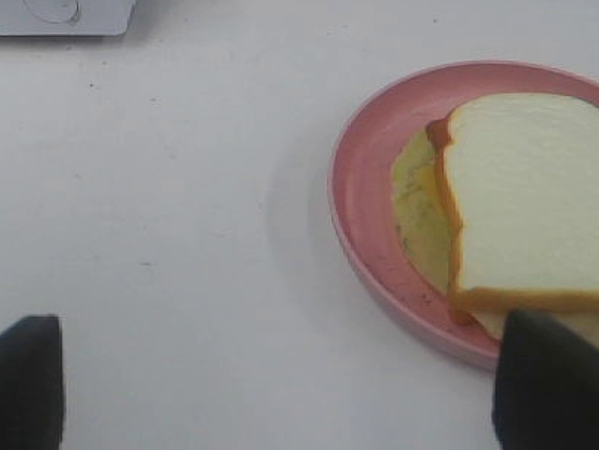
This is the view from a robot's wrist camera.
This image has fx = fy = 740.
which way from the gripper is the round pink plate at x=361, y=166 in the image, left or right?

right

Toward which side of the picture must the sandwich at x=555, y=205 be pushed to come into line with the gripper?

left

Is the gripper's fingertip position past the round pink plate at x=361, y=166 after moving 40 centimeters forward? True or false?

True.

